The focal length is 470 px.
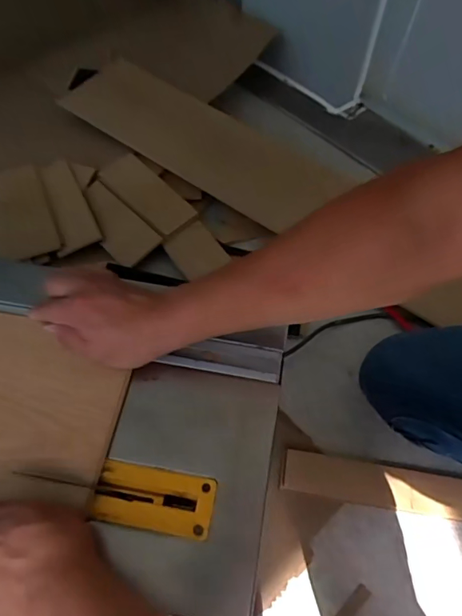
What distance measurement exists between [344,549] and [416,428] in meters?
0.194

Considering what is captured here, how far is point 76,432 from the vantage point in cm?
42.0

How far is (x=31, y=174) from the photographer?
913 millimetres

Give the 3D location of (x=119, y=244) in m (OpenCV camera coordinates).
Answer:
(-0.209, -0.119, 0.873)

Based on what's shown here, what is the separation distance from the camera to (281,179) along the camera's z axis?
44.05 inches

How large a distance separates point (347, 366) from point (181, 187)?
0.473m

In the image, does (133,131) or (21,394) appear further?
(133,131)

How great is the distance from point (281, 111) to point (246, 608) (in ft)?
3.438

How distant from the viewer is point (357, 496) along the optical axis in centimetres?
67.7

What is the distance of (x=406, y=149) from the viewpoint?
43.43 inches

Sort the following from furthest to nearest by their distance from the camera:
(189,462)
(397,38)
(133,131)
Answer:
(397,38) > (133,131) > (189,462)

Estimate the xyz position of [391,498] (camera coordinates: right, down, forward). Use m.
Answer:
(0.232, 0.276, 0.674)

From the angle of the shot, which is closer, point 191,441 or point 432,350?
point 191,441

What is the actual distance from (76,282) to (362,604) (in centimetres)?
54.2

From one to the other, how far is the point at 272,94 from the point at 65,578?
113.3 centimetres

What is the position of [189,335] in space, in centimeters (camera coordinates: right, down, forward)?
(-3.8, 2.5, 42.3)

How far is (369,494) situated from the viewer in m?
0.677

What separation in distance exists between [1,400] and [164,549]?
19.7cm

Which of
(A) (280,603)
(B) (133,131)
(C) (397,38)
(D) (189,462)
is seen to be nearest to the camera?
(D) (189,462)

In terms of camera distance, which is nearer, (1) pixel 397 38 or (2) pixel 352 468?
(2) pixel 352 468

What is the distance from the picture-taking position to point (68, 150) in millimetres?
1024

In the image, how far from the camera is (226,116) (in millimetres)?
1014

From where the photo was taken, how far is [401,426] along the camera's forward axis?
0.659 metres
